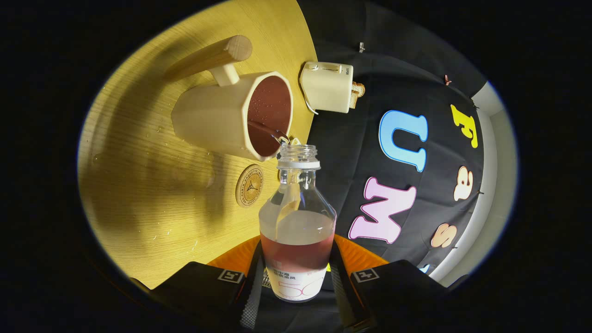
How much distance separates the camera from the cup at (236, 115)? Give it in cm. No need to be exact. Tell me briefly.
Close to 8 centimetres.
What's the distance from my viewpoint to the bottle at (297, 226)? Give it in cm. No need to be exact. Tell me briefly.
About 9 centimetres.
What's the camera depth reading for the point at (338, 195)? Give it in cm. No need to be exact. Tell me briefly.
66 centimetres.
